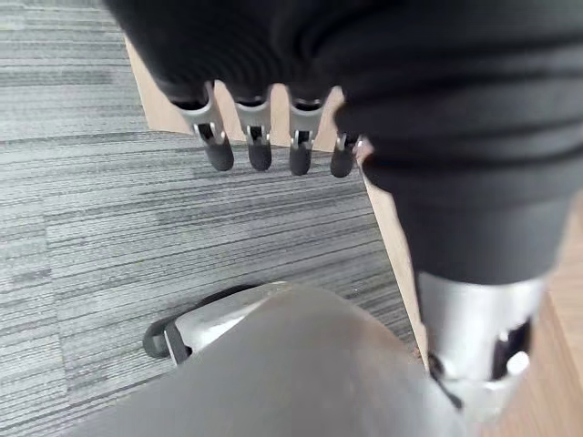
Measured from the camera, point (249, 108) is 10 centimetres away.
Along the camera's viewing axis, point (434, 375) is 6 centimetres out.
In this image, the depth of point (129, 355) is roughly 41 centimetres.
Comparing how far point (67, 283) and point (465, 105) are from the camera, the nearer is point (465, 105).
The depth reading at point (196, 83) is 7 centimetres.
